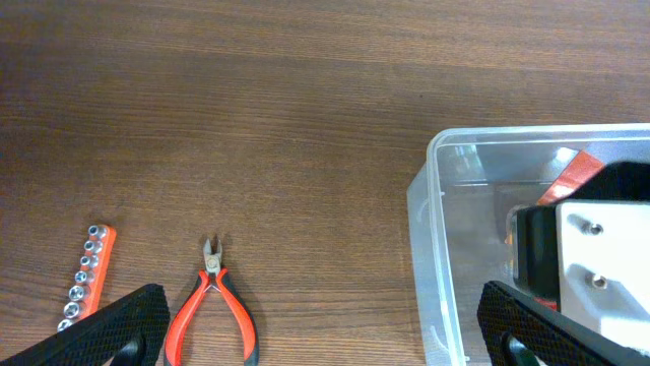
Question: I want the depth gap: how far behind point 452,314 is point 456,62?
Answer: 17.3 centimeters

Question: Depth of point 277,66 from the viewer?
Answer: 36.0 centimeters

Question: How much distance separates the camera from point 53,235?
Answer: 29.7 centimeters

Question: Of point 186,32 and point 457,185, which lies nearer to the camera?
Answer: Point 457,185

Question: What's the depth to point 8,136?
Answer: 32.5 centimeters

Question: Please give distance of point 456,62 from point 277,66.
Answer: 19.9 centimeters

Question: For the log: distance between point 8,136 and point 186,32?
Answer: 20.6 centimeters

